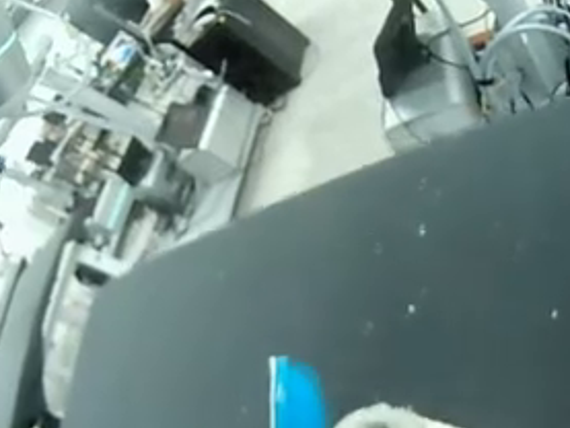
pixel <276, 99> depth estimate	2.26 meters.
dist pixel <54, 50> to pixel <276, 99>	1.14 meters.
pixel <346, 97> vs pixel <426, 324> nearer camera	Pixel <426, 324>.
pixel <114, 394> z distance from camera	0.42 meters.
pixel <406, 140> distance from pixel <159, 161>	1.62 meters.
